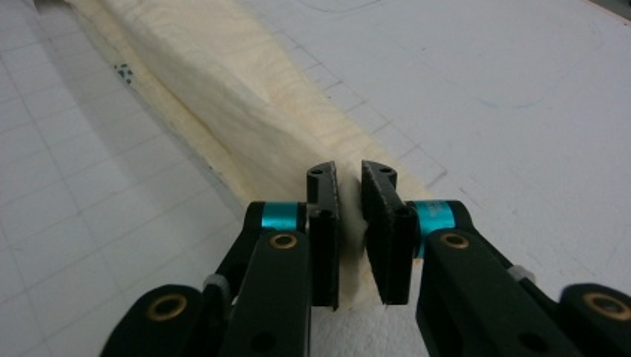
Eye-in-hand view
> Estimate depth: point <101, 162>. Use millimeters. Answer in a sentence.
The estimated depth of point <101, 162> from the camera is 141 millimeters.
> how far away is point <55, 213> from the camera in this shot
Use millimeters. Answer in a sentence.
Looking through the camera, point <55, 213> is about 126 millimeters away.
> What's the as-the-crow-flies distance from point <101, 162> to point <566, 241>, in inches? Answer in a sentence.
Taking depth into account, point <101, 162> and point <566, 241> are 8.3 inches apart.
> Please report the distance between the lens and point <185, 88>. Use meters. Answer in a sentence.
The estimated depth of point <185, 88> from the camera is 0.144 meters.
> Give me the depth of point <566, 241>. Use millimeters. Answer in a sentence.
Seen from the camera, point <566, 241> lies at a depth of 146 millimeters.
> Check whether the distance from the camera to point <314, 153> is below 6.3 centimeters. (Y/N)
N
